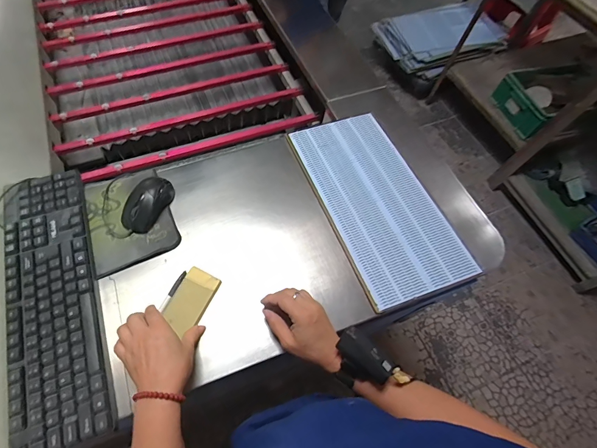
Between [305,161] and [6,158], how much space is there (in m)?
0.579

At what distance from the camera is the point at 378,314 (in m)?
0.539

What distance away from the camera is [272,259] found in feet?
1.898

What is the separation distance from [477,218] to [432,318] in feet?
3.211

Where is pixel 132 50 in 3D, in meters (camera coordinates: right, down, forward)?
(-0.577, -0.602, 1.136)

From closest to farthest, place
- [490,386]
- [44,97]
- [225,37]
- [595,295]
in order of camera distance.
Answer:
[44,97]
[225,37]
[490,386]
[595,295]

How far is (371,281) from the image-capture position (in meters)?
0.563

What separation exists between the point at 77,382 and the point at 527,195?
6.459 feet

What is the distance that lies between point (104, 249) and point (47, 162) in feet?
1.011

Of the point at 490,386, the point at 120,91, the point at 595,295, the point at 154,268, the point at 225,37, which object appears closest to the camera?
the point at 154,268

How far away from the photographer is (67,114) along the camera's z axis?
78.3cm

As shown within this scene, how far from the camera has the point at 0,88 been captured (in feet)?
2.395

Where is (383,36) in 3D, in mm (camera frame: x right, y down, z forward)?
(495, -1121, 2128)

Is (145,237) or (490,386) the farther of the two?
(490,386)

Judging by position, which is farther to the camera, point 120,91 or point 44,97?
point 120,91

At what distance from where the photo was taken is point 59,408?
1.333ft

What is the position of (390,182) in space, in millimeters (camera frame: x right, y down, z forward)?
(166, -77, 658)

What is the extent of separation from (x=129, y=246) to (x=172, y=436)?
30.0 cm

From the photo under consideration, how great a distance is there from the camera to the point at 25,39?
855 mm

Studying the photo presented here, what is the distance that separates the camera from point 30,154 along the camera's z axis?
2.149 feet

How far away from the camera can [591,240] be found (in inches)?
62.77

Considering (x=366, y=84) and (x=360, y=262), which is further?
(x=366, y=84)

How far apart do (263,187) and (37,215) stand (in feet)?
1.270
